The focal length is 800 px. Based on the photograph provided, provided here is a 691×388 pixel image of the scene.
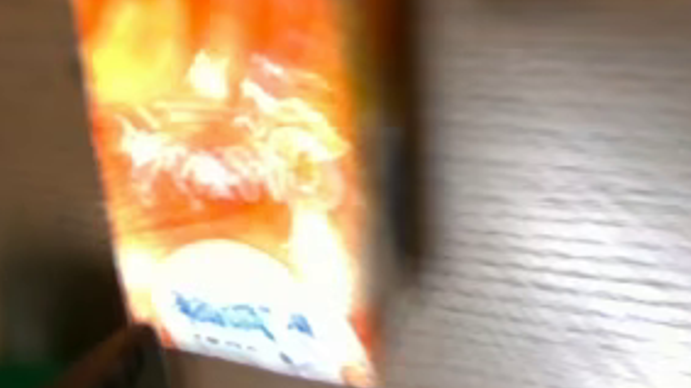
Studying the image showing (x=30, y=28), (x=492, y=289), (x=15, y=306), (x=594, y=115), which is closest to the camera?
(x=594, y=115)

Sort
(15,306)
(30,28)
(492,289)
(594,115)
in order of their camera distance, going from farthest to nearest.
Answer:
(15,306), (30,28), (492,289), (594,115)

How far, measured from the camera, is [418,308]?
17.0 cm

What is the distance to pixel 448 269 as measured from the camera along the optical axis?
0.532 ft

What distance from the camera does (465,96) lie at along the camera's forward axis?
0.145 meters

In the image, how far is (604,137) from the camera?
13.6cm

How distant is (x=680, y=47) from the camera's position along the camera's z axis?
0.123 meters

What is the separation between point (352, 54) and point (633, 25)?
47mm

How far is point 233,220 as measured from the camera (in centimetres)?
14.4

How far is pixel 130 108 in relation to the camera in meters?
0.146

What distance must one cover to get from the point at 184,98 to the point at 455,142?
1.97 inches

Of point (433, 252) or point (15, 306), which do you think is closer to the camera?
point (433, 252)

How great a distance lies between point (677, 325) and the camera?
5.65 inches

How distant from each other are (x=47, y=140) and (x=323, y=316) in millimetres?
95

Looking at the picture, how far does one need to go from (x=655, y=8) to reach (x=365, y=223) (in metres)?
0.061

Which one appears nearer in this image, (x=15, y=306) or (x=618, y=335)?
(x=618, y=335)

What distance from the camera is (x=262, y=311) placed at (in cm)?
15.0

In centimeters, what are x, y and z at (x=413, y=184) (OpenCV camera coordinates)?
(1.4, -0.2, 15.8)

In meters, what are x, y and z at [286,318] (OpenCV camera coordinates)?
(-0.010, 0.022, 0.149)

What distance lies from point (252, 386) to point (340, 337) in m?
0.065

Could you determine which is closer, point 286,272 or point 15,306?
point 286,272

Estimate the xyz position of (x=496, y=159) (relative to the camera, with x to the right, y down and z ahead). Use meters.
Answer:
(0.029, -0.006, 0.147)
